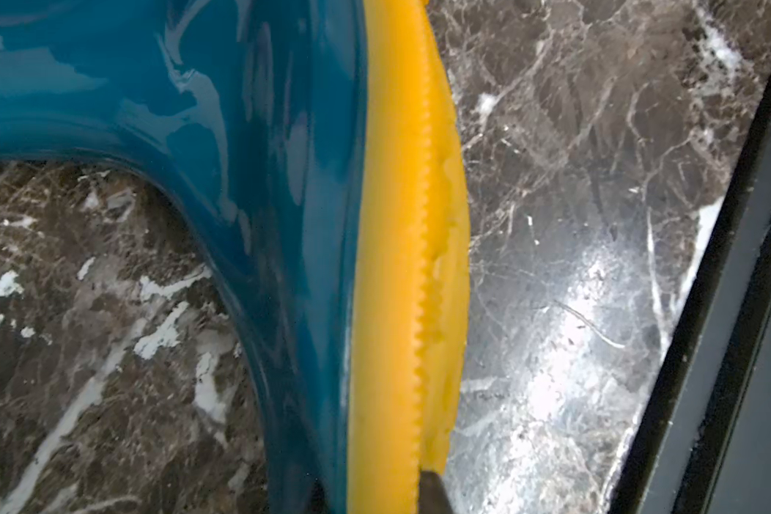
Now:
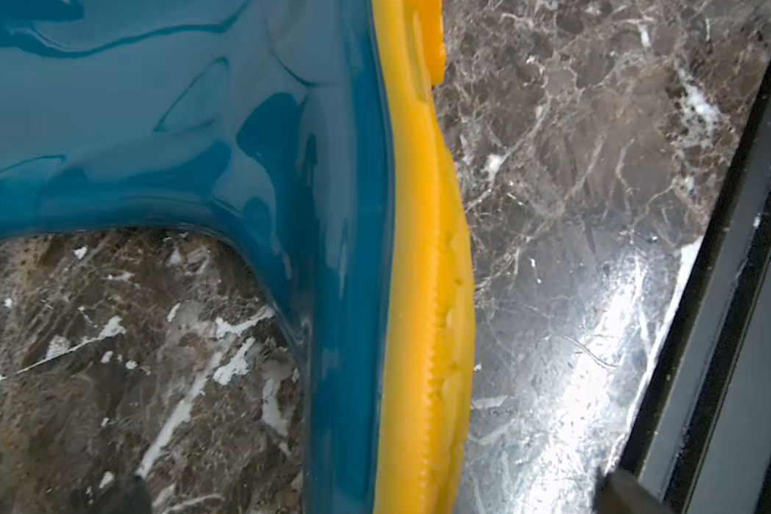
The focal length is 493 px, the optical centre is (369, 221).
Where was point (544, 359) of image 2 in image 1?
[541, 334]
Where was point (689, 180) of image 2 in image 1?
[708, 133]
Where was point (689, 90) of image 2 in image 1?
[708, 32]
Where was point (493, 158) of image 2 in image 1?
[486, 98]
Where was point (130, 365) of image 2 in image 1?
[27, 332]
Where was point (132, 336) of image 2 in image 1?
[31, 296]
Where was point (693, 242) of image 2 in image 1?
[713, 203]
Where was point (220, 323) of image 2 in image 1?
[146, 283]
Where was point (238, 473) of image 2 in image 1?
[161, 469]
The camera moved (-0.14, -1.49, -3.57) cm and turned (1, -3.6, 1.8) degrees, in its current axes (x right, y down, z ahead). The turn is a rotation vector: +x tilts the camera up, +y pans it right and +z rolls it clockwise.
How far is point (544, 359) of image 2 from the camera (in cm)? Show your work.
Match in image 1: (541, 334)
Lens distortion: small, but non-square pixels can throw off triangulation
Depth ≈ 18.9 cm
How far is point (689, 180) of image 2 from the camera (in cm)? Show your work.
Match in image 1: (708, 133)
Lens distortion: small
Without the rotation = (708, 133) rotated by (-1, 3.6, -1.8) degrees = (752, 126)
Parallax in x = 752 - 689 = 63 px
Pixels from centre = 752 - 369 = 383 px
Depth = (focal length × move right - pixels from centre × move ahead) / parallax = (493 × (-0.14) - 383 × (-3.57)) / 63 = (-69.02 - (-1367.31)) / 63 = 1298.29 / 63 = 20.6 cm
